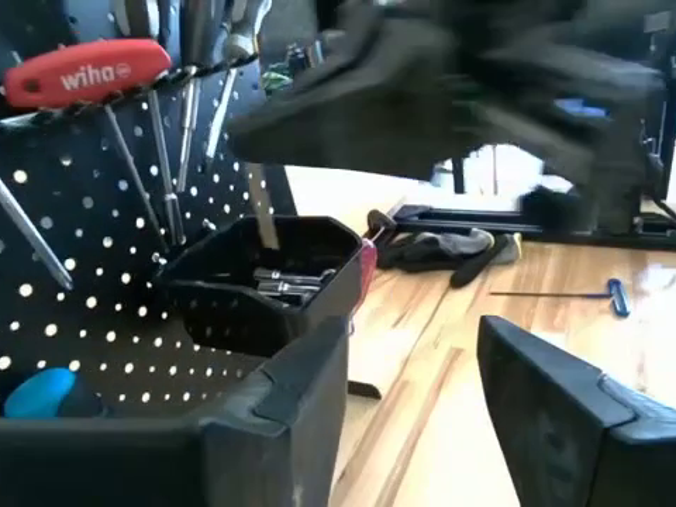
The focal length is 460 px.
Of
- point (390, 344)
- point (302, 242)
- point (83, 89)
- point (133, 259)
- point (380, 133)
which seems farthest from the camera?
point (390, 344)

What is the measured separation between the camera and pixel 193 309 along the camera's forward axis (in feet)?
0.926

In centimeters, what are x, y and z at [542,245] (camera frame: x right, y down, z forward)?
(33.6, -1.3, 72.5)

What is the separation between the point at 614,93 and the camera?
11.8cm

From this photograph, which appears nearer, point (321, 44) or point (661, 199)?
point (321, 44)

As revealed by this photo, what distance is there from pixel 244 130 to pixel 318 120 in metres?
0.027

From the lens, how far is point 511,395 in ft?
0.268

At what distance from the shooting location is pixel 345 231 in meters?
0.318

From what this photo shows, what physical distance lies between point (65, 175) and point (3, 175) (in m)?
0.030

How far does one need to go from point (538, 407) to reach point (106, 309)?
264mm

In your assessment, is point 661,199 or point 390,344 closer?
point 390,344

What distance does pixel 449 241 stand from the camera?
739mm

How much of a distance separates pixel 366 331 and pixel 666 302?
1.279ft

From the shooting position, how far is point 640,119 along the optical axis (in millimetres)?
122

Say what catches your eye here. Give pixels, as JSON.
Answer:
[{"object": "small black bin", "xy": [271, 288]}]

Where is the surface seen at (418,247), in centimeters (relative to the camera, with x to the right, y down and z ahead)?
(13.2, -1.0, 73.6)

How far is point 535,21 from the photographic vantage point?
15.6cm

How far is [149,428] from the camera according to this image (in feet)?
0.119
